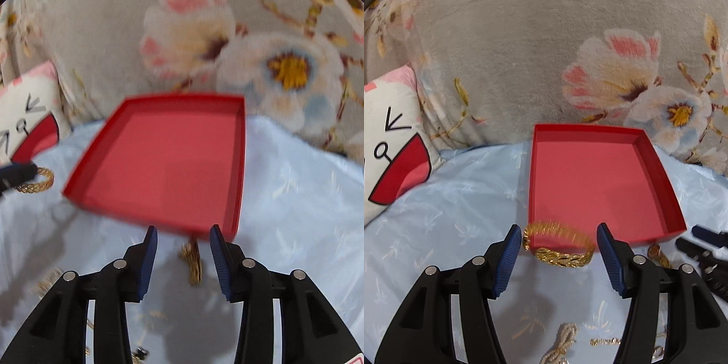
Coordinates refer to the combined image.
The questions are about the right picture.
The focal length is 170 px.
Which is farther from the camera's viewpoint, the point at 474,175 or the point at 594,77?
the point at 474,175

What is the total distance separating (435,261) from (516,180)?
210 millimetres

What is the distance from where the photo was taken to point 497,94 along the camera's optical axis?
1.027 feet

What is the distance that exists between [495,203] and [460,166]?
0.138m

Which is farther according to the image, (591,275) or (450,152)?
(450,152)

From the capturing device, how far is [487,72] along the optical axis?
274 mm

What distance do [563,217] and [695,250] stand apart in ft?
0.643

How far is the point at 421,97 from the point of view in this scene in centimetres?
34.1

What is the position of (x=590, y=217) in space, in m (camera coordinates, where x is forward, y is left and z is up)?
(0.265, -0.071, -0.057)

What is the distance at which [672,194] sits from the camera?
0.776 feet

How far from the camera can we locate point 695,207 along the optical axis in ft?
0.851

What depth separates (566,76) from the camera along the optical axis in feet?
0.887

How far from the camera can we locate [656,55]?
0.193 m

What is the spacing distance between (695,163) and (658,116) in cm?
21.8

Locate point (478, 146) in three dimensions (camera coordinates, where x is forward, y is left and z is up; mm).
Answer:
(414, 174, 92)

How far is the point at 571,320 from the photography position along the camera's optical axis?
0.157 m

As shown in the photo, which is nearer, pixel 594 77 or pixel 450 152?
pixel 594 77
